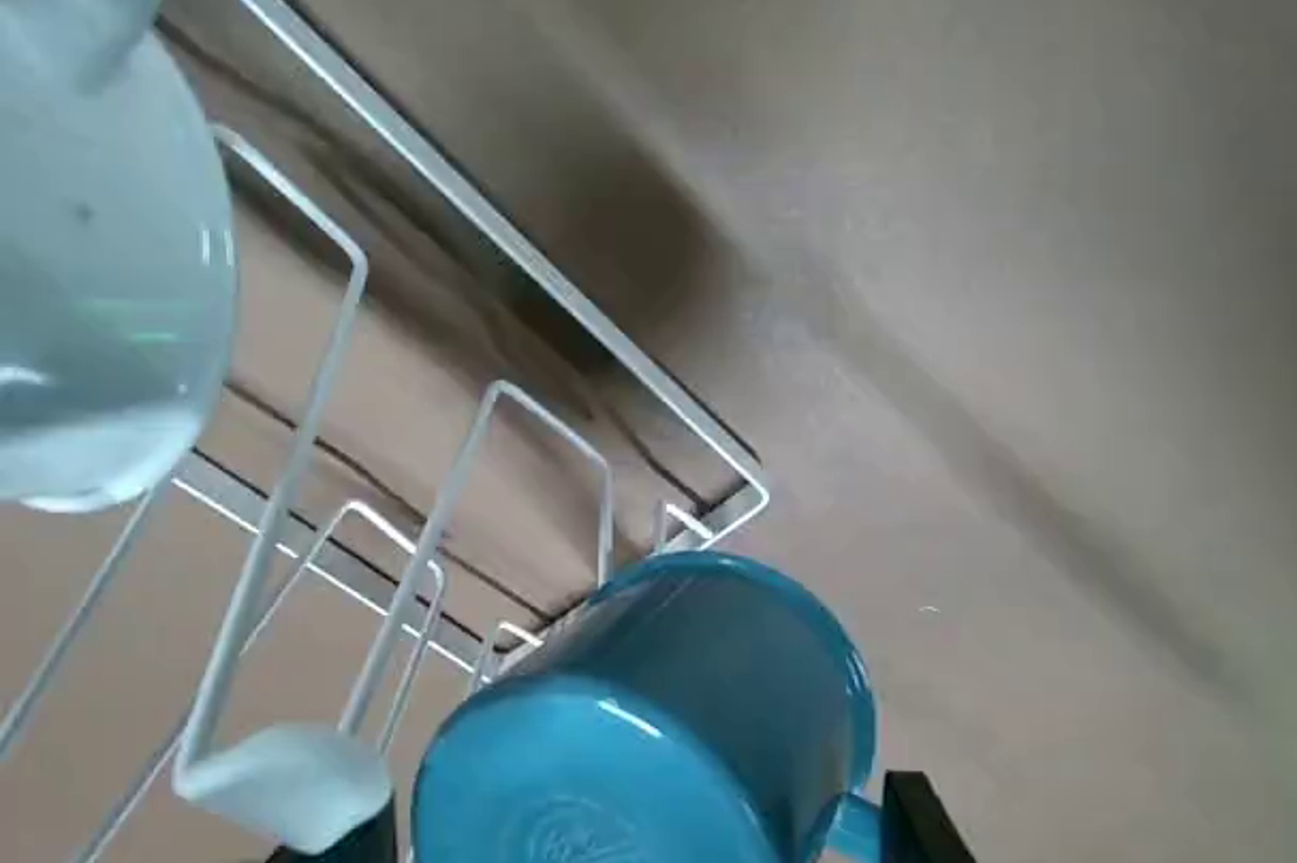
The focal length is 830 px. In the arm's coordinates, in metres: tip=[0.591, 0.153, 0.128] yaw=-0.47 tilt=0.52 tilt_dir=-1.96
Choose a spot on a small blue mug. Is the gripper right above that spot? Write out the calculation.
Small blue mug: pixel (642, 793)
Where the gripper would land: (643, 784)
Offset right in the picture ≈ 0.002 m
Offset up in the picture ≈ 0.027 m
Picture right, in the arm's axes = (cos(yaw), sin(yaw)) = (cos(-0.47), sin(-0.47)) = (0.892, -0.453)
Picture up, in the arm's axes = (-sin(yaw), cos(yaw)) = (0.453, 0.892)
Move = offset right × picture right + offset up × picture up = 0.002 × (0.892, -0.453) + 0.027 × (0.453, 0.892) = (0.014, 0.023) m
New position = tip + move = (0.591, 0.153) + (0.014, 0.023) = (0.605, 0.176) m
Distance to move = √(0.014² + 0.023²) = 0.027 m
Lined up (within 0.02 m)? 0.027 ≥ 0.02, so no
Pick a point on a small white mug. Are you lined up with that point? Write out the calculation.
Small white mug: pixel (95, 291)
Where the gripper would land: (643, 784)
Offset right in the picture ≈ -0.058 m
Offset up in the picture ≈ 0.098 m
Picture right, in the arm's axes = (cos(yaw), sin(yaw)) = (cos(-0.47), sin(-0.47)) = (0.892, -0.453)
Picture up, in the arm's axes = (-sin(yaw), cos(yaw)) = (0.453, 0.892)
Move = offset right × picture right + offset up × picture up = -0.058 × (0.892, -0.453) + 0.098 × (0.453, 0.892) = (-0.007, 0.114) m
New position = tip + move = (0.591, 0.153) + (-0.007, 0.114) = (0.584, 0.267) m
Distance to move = √((-0.007)² + 0.114²) = 0.114 m
Lined up (within 0.02 m)? 0.114 ≥ 0.02, so no
